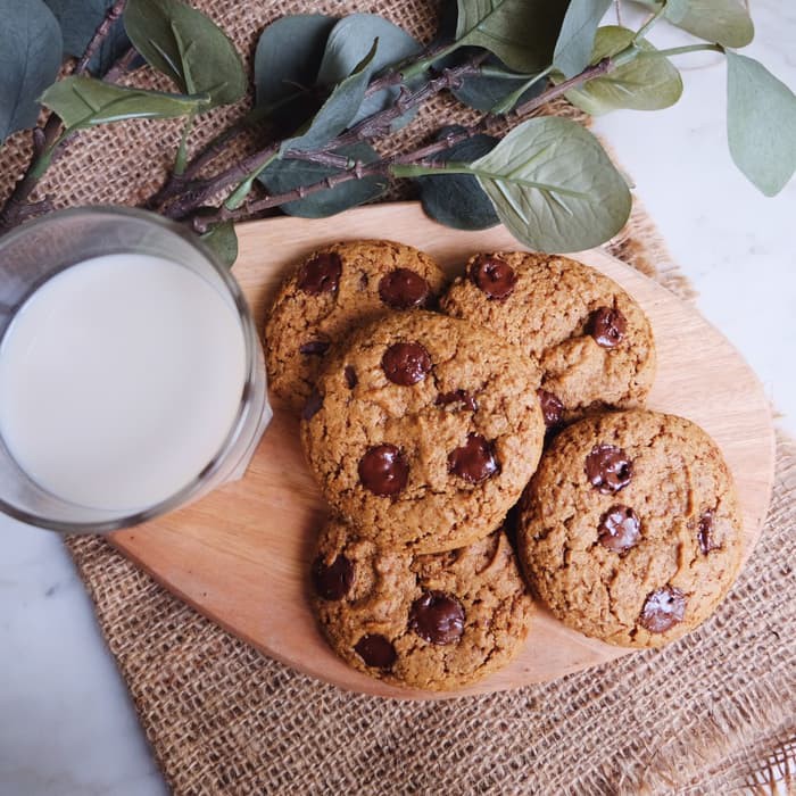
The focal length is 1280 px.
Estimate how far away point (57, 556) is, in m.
0.444
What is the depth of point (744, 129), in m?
0.400
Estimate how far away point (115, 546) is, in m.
0.421
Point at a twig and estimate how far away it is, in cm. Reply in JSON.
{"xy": [389, 160], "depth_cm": 41.4}
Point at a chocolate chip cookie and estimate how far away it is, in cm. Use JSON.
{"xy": [424, 431], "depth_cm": 38.6}
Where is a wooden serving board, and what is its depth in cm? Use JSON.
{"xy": [289, 507], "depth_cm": 42.0}
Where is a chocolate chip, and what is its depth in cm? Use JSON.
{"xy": [437, 618], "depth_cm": 40.0}
